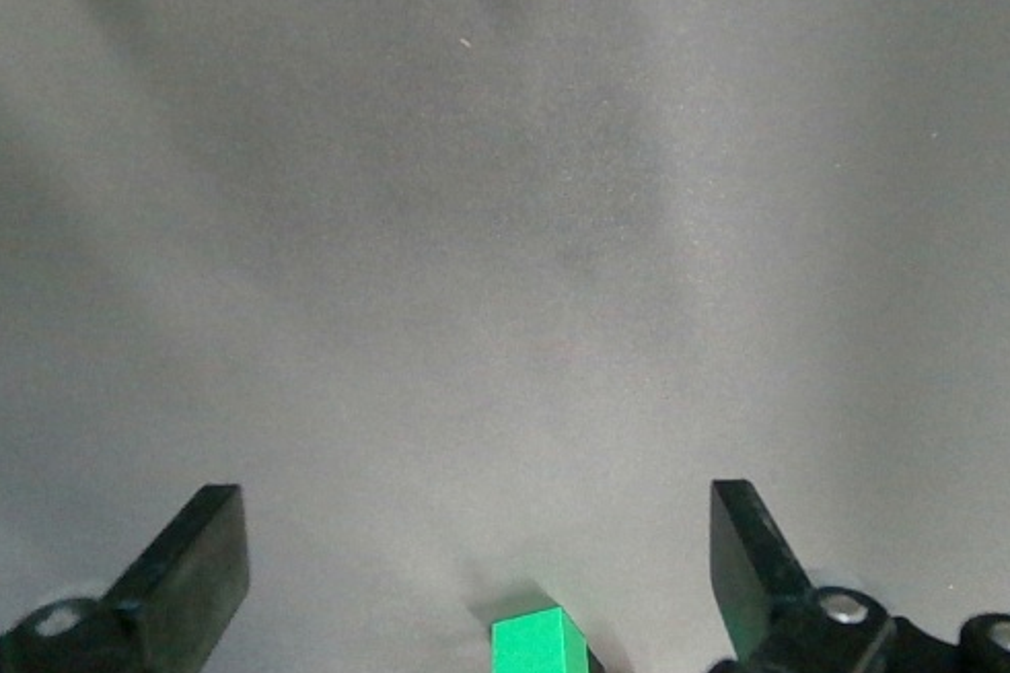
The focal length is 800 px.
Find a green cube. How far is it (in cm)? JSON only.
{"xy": [539, 651], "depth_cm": 35.4}
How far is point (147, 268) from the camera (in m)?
0.236
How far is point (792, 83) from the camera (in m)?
0.213
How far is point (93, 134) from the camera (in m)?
0.209
